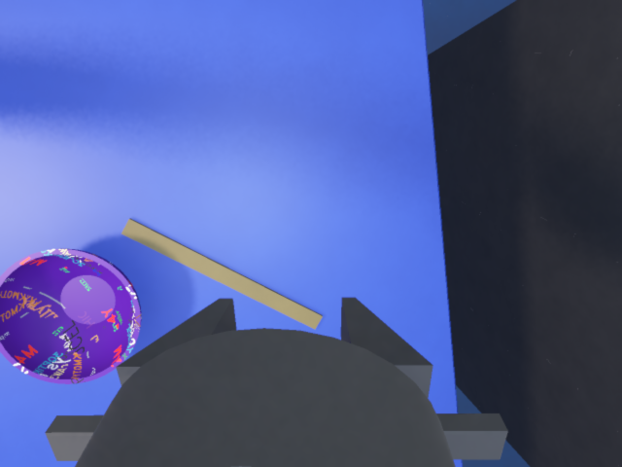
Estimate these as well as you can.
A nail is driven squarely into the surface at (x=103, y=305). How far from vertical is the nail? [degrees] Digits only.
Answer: 0
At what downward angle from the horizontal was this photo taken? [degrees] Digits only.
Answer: 77
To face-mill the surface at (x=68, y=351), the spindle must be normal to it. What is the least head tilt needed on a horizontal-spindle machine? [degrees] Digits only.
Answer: 37
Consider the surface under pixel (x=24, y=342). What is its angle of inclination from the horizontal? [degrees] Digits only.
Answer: 63
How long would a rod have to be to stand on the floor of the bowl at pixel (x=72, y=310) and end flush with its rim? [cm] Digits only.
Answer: 4
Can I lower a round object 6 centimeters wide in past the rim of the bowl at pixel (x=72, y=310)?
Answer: Yes.
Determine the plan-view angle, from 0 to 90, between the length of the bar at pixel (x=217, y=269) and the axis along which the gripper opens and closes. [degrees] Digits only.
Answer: 31
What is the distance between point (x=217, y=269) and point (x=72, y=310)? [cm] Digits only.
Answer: 12
